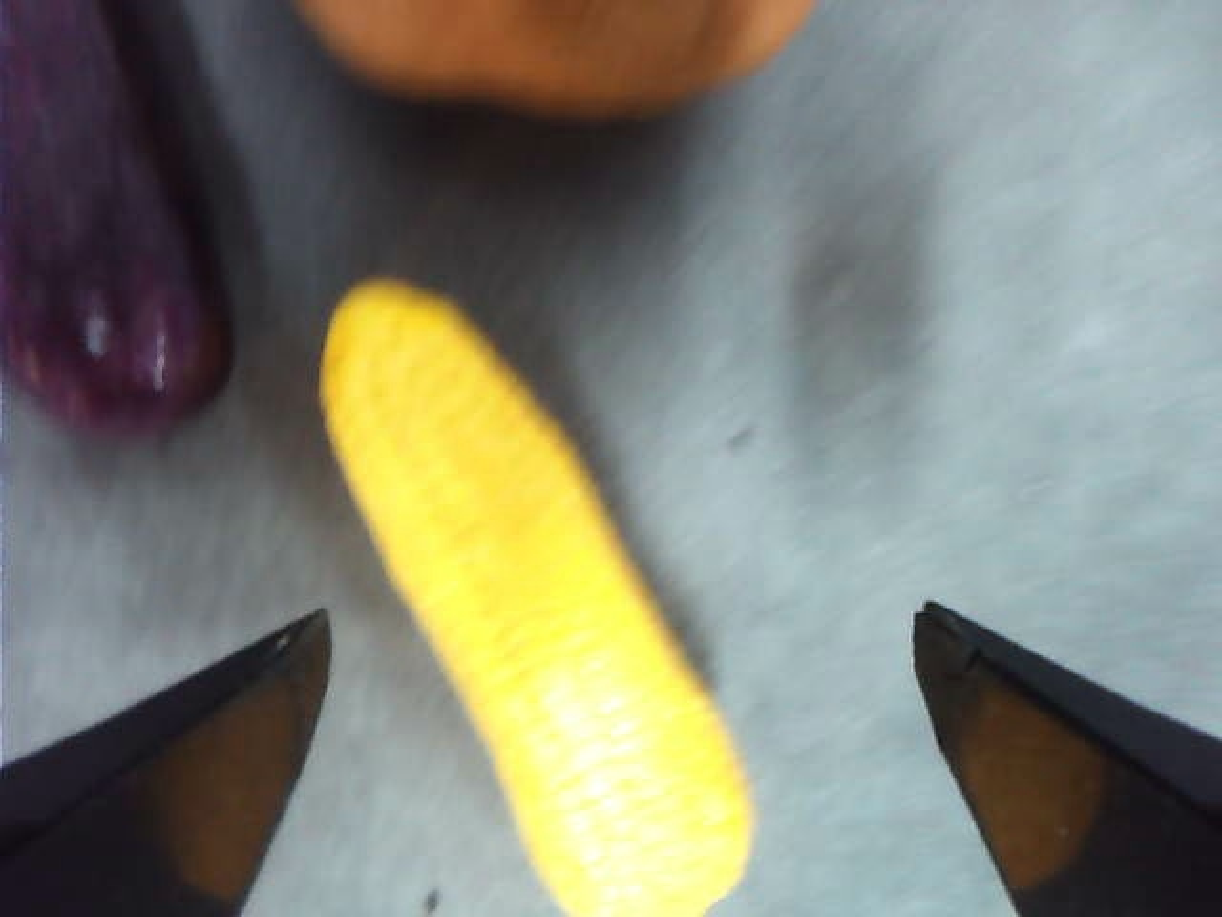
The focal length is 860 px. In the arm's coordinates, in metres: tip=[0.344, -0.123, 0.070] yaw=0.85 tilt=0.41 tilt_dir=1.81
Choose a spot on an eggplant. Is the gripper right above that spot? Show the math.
Eggplant: pixel (96, 289)
Where the gripper would land: (600, 612)
Gap right in the image ~ -0.076 m
Gap up in the image ~ 0.053 m
Image right, in the arm's axes = (cos(yaw), sin(yaw)) = (cos(0.85), sin(0.85)) = (0.660, 0.751)
Image up, in the arm's axes = (-sin(yaw), cos(yaw)) = (-0.751, 0.660)
Move = gap right * image right + gap up * image up = -0.076 * (0.660, 0.751) + 0.053 * (-0.751, 0.660) = (-0.090, -0.022) m
Target = tip + move = (0.344, -0.123) + (-0.090, -0.022) = (0.254, -0.145) m
Distance to move = sqrt((-0.090)**2 + (-0.022)**2) = 0.093 m
Lined up (within 0.02 m)? 0.093 >= 0.02, so no
